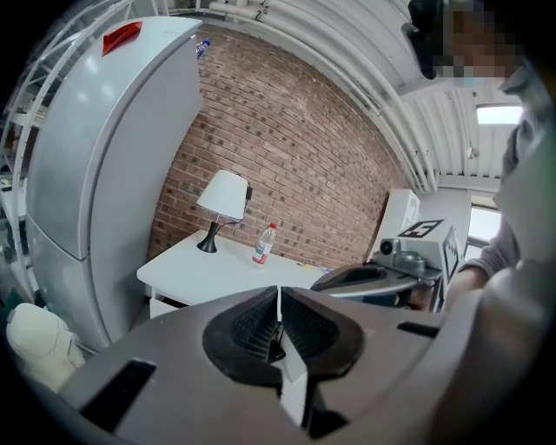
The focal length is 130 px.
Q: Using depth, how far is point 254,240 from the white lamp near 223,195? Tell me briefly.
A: Just about 51.8 centimetres.
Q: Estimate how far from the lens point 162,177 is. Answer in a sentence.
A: Its depth is about 59.0 centimetres.
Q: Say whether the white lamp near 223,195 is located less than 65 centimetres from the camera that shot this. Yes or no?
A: yes
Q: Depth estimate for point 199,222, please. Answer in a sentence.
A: Its depth is about 79.2 centimetres.
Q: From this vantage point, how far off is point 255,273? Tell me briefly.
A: Estimated at 55.6 centimetres.
